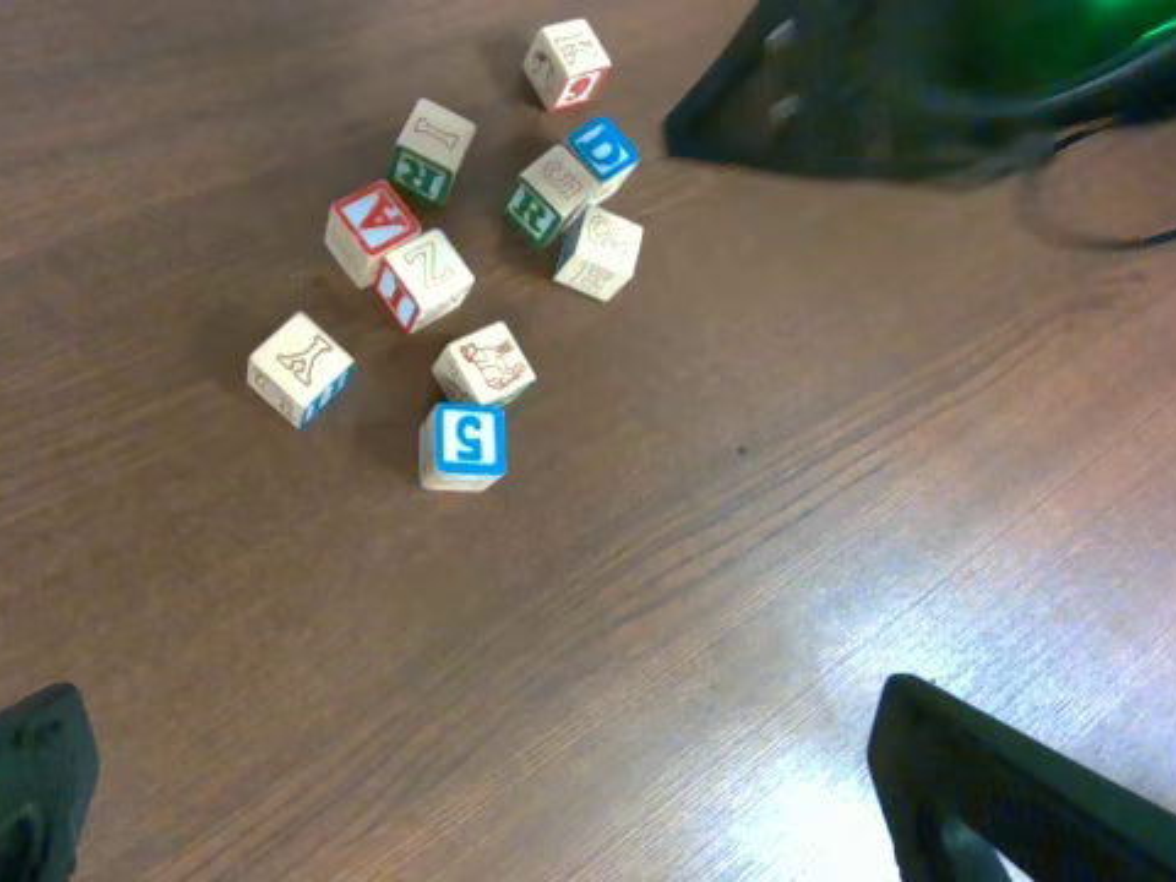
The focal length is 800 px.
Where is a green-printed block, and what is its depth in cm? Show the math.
Location: (417, 172)
Opposite edges: (392, 163), (449, 191)
Span in pixels = sqrt((449 - 392)^2 + (191 - 163)^2) = 64 px
Actual span ≈ 3.0 cm
Depth = focal length * actual span / span in pixels = 800 * 3.0 / 64 = 37.5 cm
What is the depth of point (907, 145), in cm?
22.6
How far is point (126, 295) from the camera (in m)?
0.338
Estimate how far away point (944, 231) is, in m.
0.498
